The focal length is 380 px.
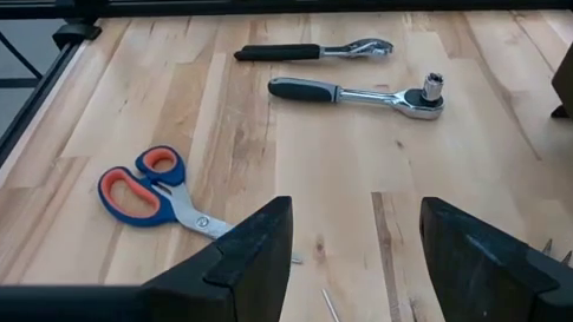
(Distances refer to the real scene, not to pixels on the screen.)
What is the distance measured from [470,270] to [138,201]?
33.6 centimetres

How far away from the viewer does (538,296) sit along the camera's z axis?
5.5cm

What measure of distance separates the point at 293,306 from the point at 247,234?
0.770ft

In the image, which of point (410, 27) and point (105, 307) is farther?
point (410, 27)

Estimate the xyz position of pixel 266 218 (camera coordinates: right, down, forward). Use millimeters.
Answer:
(-4, 13, 89)

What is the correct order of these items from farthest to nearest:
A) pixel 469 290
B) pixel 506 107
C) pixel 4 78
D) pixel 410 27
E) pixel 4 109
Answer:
1. pixel 4 78
2. pixel 4 109
3. pixel 410 27
4. pixel 506 107
5. pixel 469 290

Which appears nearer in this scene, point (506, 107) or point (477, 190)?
point (477, 190)

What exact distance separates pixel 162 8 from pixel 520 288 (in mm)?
611

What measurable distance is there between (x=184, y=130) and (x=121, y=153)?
0.219ft

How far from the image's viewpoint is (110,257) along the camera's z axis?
332 mm

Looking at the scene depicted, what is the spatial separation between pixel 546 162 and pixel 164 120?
0.406 m

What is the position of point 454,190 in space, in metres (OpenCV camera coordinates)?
(0.160, 0.028, 0.351)

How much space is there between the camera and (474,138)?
15.35 inches

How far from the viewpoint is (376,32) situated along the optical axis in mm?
526

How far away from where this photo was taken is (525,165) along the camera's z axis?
1.191 feet

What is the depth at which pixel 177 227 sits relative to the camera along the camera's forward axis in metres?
0.346

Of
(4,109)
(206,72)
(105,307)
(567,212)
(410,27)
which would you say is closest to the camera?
(105,307)

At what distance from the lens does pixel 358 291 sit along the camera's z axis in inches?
11.72

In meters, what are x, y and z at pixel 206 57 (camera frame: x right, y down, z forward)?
(-0.104, -0.137, 0.507)

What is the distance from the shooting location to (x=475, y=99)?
428 millimetres

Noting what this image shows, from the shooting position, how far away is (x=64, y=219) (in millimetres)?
358

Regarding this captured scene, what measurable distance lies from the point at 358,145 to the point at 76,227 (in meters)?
0.272

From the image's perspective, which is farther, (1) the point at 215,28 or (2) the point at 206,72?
(1) the point at 215,28
